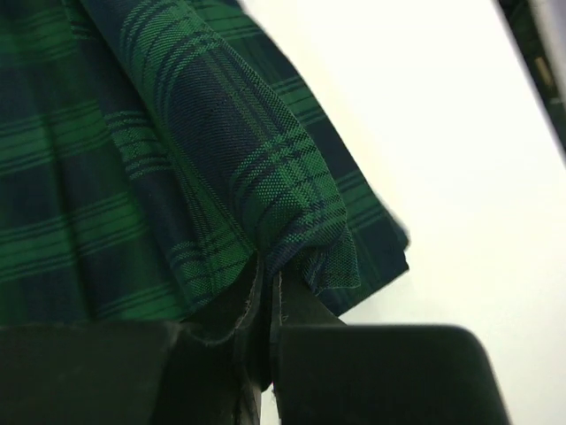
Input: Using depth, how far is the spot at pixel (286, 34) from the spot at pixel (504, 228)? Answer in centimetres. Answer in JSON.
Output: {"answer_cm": 30.2}
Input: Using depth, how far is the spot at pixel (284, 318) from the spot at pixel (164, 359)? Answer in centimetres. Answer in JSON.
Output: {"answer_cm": 5.0}
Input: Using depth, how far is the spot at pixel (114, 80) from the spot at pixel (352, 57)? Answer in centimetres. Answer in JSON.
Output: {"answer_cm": 21.6}
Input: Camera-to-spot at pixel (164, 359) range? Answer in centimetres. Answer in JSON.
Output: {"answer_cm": 3.3}
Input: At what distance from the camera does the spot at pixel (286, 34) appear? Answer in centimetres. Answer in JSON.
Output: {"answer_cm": 32.8}
